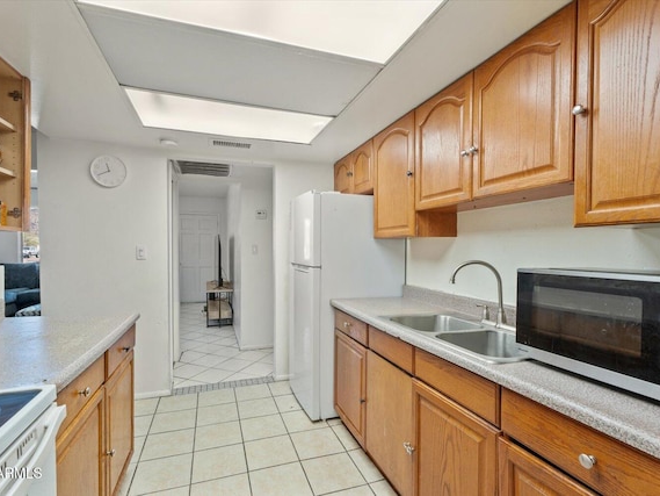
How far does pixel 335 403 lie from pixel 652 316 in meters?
1.92

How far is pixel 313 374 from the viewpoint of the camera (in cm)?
230

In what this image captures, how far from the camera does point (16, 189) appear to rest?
1538mm

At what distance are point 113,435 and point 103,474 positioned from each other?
0.16 metres

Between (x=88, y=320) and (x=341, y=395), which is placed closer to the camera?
(x=88, y=320)

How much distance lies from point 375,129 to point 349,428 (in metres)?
1.94

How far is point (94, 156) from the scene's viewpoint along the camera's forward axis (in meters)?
2.52

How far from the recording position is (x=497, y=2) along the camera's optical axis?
3.56 feet

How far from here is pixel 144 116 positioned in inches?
86.7

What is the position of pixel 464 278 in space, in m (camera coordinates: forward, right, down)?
(1.97, 0.79, 0.18)

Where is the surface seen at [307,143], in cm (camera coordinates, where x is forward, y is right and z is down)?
(257, -17, -80)

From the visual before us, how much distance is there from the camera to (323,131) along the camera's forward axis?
2.30 m

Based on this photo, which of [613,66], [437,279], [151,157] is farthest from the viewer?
[151,157]

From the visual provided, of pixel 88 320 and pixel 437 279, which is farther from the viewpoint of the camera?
pixel 437 279

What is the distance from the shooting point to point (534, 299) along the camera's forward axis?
1101 millimetres

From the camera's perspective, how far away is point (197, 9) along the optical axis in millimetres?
1175

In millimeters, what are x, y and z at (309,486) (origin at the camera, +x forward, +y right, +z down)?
(1695, -105, 1201)

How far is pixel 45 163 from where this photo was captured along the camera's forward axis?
2.43 metres

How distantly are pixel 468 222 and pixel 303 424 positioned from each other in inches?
66.9

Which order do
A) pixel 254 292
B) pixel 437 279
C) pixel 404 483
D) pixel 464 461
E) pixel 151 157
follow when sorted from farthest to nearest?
pixel 254 292 > pixel 151 157 > pixel 437 279 > pixel 404 483 > pixel 464 461

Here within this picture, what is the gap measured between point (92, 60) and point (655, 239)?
225 cm

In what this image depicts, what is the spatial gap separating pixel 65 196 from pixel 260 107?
67.2 inches

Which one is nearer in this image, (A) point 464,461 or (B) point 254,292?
(A) point 464,461
